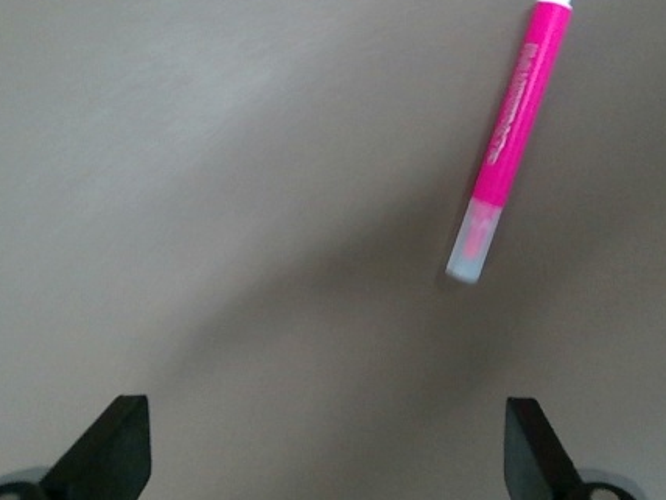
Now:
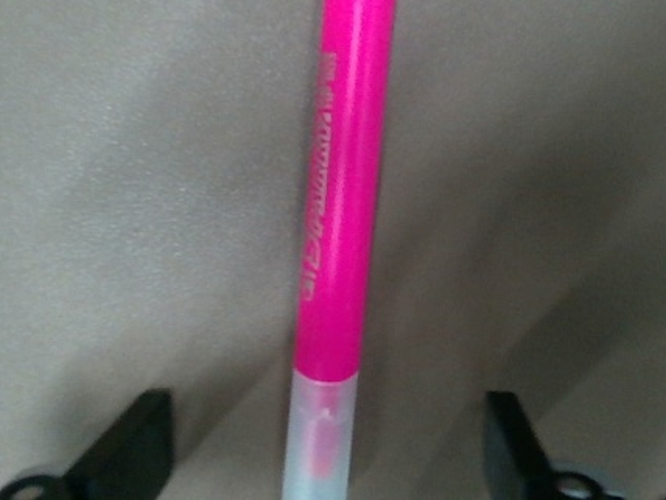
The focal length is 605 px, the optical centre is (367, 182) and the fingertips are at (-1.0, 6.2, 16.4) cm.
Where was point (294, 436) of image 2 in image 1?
[462, 232]
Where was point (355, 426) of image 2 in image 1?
[494, 235]
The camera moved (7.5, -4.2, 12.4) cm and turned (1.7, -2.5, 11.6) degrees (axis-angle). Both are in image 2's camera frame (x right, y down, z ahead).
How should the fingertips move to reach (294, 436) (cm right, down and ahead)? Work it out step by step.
Match in image 1: (462, 232)
Lens distortion: small
Without the rotation = (462, 232) rotated by (-1.7, 2.5, -11.6) degrees = (499, 227)
Disparity in y = 227 - 436 = -209 px
Pixels from centre = 227 - 182 = 45 px
Depth = (focal length · move down - pixels from centre · move ahead) / disparity = (605 · (-4.2) - 45 · 12.4) / (-209) = (-2541 - 558) / (-209) = -3099 / (-209) = 14.8 cm
Right of the camera = (x - centre x) · depth / focal length = (294 - 367) · 14.8 / 605 = -1.8 cm
Down from the camera = (y - centre y) · depth / focal length = (436 - 182) · 14.8 / 605 = 6.2 cm
From the fingertips = (right, down, depth) - fingertips = (-1.8, 6.2, 14.8) - (-1.0, 6.2, 16.4) = (-0.8, 0.0, -1.6) cm
Between the fingers? yes
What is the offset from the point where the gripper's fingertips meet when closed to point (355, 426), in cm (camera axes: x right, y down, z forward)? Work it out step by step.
Match in image 1: (494, 235)
Lens distortion: small
Without the rotation = (494, 235) rotated by (-1.7, 2.5, -11.6) degrees = (532, 224)
Disparity in y = 224 - 426 = -202 px
Pixels from centre = 224 - 182 = 42 px
Depth = (focal length · move down - pixels from centre · move ahead) / disparity = (605 · (-4.2) - 42 · 12.4) / (-202) = (-2541 - 520.8) / (-202) = -3061.8 / (-202) = 15.2 cm
Right of the camera = (x - centre x) · depth / focal length = (355 - 367) · 15.2 / 605 = -0.3 cm
Down from the camera = (y - centre y) · depth / focal length = (426 - 182) · 15.2 / 605 = 6.1 cm
From the fingertips = (right, down, depth) - fingertips = (-0.3, 6.1, 15.2) - (-1.0, 6.2, 16.4) = (0.7, -0.1, -1.2) cm
Between the fingers? yes
